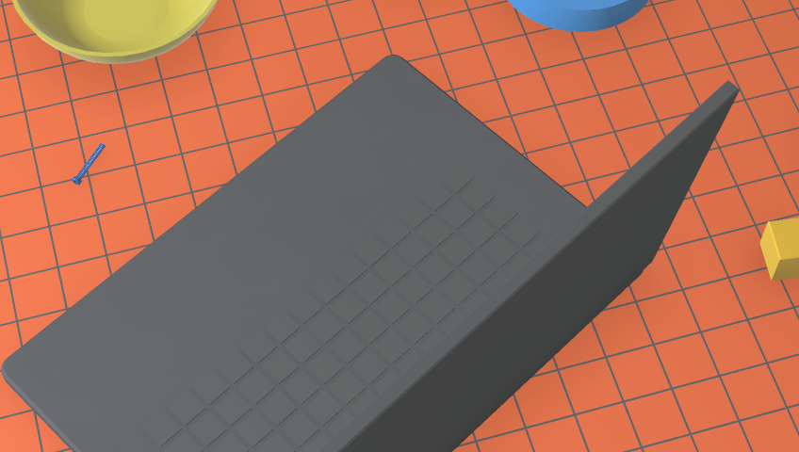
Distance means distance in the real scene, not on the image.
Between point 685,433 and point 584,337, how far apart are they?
0.085 metres

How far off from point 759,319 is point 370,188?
0.256 metres

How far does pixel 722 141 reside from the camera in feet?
3.561

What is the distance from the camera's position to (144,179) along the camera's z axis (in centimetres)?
106.9

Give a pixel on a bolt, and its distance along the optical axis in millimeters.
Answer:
(88, 165), 1069 millimeters

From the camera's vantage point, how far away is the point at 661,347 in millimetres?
1008

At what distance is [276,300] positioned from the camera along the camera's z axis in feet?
3.312

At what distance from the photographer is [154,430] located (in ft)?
3.163

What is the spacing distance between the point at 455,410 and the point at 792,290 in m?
0.267

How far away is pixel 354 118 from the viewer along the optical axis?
3.541 feet

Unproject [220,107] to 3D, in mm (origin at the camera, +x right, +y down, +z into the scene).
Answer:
(-119, -79, 1098)

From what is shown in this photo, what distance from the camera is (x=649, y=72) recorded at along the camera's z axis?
1.114m

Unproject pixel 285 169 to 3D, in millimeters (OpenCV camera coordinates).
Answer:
(-73, -37, 1059)

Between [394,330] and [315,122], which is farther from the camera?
[315,122]

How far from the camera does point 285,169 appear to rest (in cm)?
105.9

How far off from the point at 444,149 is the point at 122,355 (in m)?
0.245

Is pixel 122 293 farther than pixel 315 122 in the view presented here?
No
